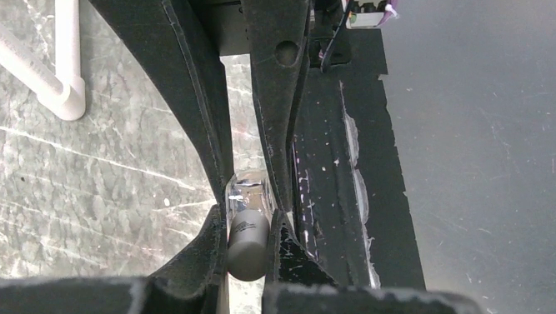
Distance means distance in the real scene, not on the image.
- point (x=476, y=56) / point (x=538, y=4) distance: 127 millimeters
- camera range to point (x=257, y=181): 152 millimeters
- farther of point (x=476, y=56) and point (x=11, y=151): Point (x=476, y=56)
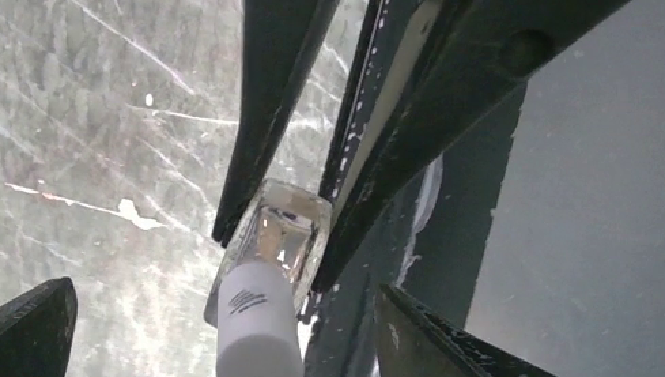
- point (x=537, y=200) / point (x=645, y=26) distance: 148 millimeters
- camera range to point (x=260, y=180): 133 millimeters
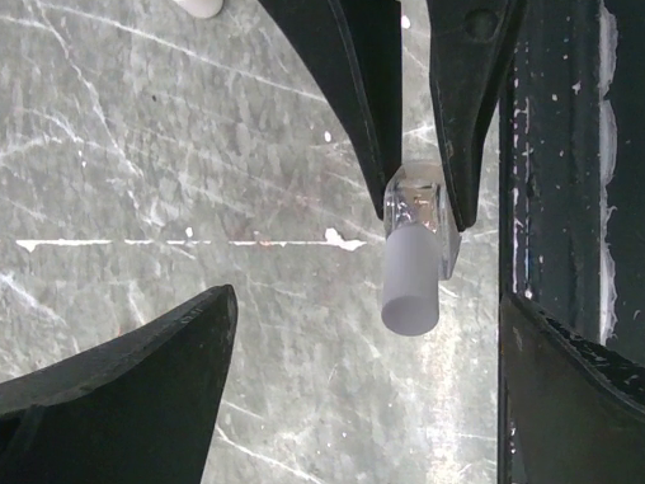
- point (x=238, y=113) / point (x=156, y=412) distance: 386 millimeters
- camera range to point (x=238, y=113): 464 millimeters
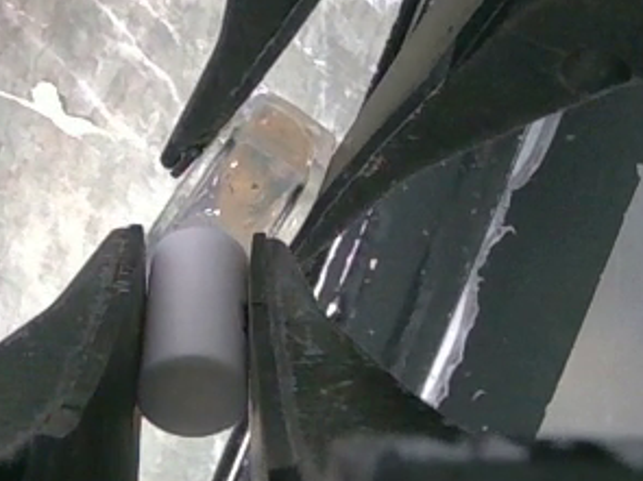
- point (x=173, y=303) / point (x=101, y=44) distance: 290 millimeters
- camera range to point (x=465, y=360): 430 millimeters
